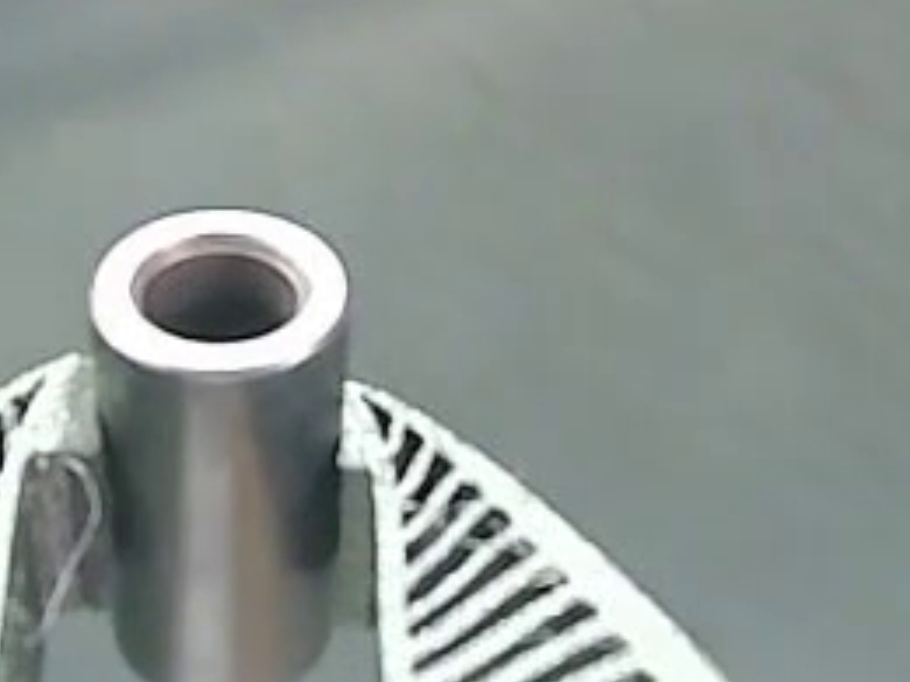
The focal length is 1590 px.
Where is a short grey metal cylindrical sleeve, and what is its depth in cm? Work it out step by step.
Pixel: (215, 498)
Endpoints: (106, 458), (337, 458)
Size in pixels = 337 − 106 = 231 px
Real size ≈ 1.7 cm
Distance from the camera = focal length × real size ÷ size in pixels = 1590 × 1.7 ÷ 231 = 11.7 cm
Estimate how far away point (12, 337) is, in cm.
30.6
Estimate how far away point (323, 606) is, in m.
0.129
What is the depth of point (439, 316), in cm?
32.3
